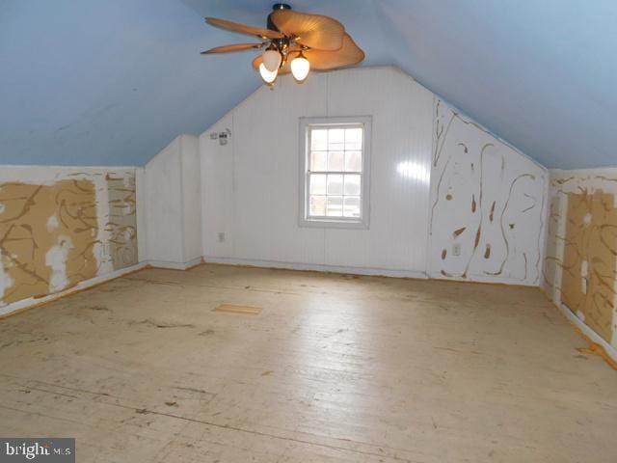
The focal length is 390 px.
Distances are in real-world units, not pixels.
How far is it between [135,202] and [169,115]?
1.38m

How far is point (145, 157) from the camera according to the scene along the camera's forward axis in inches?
195

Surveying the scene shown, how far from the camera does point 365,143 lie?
15.8 ft

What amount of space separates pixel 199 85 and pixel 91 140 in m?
1.19

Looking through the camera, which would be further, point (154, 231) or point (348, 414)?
point (154, 231)

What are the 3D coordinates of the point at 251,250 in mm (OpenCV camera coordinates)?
(-786, 258, 5387)

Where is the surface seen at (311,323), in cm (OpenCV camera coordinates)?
(3, 80, 340)

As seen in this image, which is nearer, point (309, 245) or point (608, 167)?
point (608, 167)

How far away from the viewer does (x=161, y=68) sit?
3.44 metres

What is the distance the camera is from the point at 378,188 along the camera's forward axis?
15.9 feet

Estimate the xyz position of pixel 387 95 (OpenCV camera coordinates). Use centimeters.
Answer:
(94, -162, 470)

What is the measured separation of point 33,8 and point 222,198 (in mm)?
3332

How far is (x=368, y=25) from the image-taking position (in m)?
3.42

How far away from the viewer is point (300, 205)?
16.8 feet

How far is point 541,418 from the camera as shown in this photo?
2.10 metres

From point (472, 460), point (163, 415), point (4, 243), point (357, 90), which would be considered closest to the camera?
point (472, 460)

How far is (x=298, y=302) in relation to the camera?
13.0 ft

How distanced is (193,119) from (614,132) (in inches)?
162

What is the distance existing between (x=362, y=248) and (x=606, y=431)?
10.6ft

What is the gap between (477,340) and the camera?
306 centimetres

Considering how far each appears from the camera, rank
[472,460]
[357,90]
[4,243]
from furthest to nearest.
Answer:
1. [357,90]
2. [4,243]
3. [472,460]

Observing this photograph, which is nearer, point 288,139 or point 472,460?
point 472,460

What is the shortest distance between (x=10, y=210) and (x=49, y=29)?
181 cm
